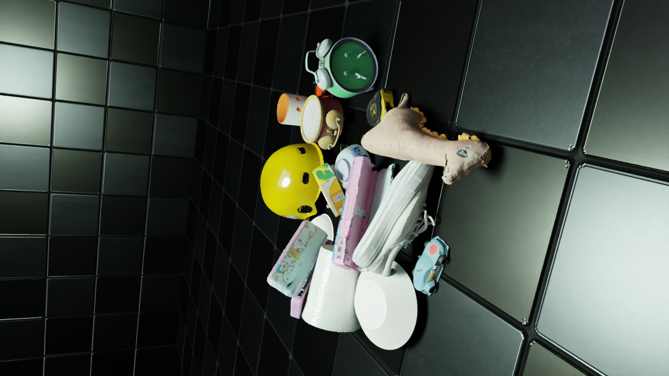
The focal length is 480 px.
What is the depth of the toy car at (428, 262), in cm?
85.5
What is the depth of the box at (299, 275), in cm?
111.7
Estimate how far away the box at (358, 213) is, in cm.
97.0
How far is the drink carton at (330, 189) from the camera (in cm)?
112.8
